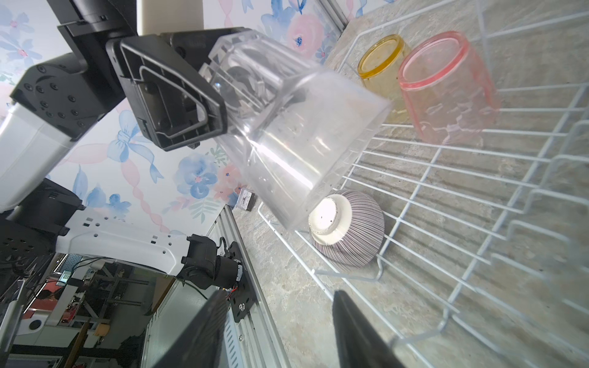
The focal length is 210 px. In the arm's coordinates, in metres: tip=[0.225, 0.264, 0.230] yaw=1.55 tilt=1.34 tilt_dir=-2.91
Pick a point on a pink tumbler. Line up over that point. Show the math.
Pink tumbler: at (446, 83)
Spot straight below the gripper: (434, 350)
Offset right in the picture ≈ 0.132 m
Offset up in the picture ≈ 0.178 m
Picture right, in the arm's axes = (cos(yaw), sin(yaw)) = (cos(1.55), sin(1.55)) = (0.021, 1.000)
Picture up, in the arm's axes = (-sin(yaw), cos(yaw)) = (-1.000, 0.021)
Move = offset right * picture right + offset up * picture up = 0.132 * (0.021, 1.000) + 0.178 * (-1.000, 0.021) = (-0.175, 0.136) m
Target = tip + move = (0.225, 0.264) + (-0.175, 0.136) = (0.050, 0.400) m
Distance to move = sqrt((-0.175)^2 + 0.136^2) = 0.222 m
Lined up before moving (within 0.02 m)? 0.222 >= 0.02, so no
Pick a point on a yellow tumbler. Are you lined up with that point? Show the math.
Yellow tumbler: at (379, 63)
Spot straight below the gripper: (434, 350)
Offset right in the picture ≈ 0.103 m, ignoring height (the point only appears left of the landing spot because of the viewpoint)
Offset up in the picture ≈ 0.275 m
Picture right, in the arm's axes = (cos(yaw), sin(yaw)) = (cos(1.55), sin(1.55)) = (0.021, 1.000)
Picture up, in the arm's axes = (-sin(yaw), cos(yaw)) = (-1.000, 0.021)
Move = offset right * picture right + offset up * picture up = 0.103 * (0.021, 1.000) + 0.275 * (-1.000, 0.021) = (-0.273, 0.109) m
Target = tip + move = (0.225, 0.264) + (-0.273, 0.109) = (-0.048, 0.373) m
Distance to move = sqrt((-0.273)^2 + 0.109^2) = 0.294 m
Lined up (within 0.02 m)? 0.294 >= 0.02, so no
